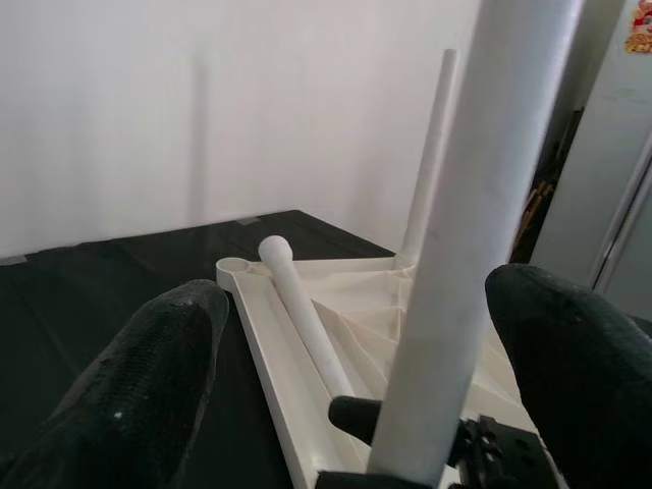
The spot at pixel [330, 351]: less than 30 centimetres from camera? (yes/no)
No
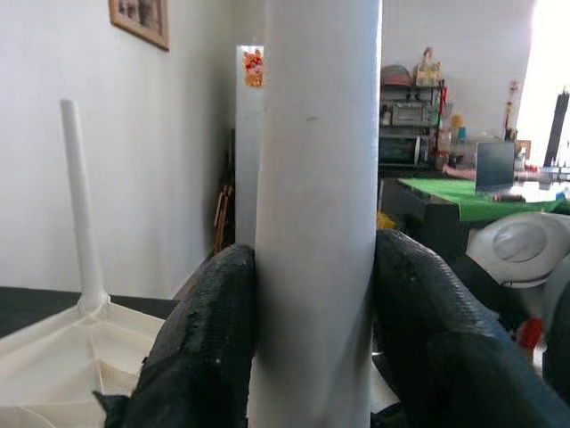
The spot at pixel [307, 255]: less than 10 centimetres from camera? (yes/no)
Yes
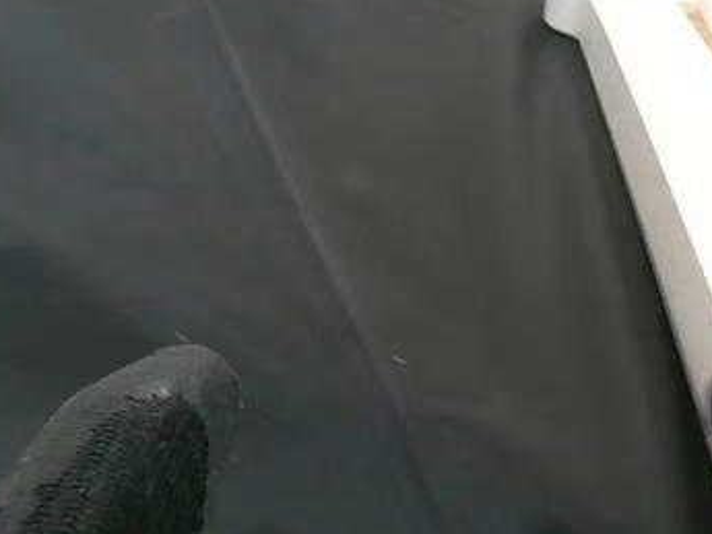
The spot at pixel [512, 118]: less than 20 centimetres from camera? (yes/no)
No
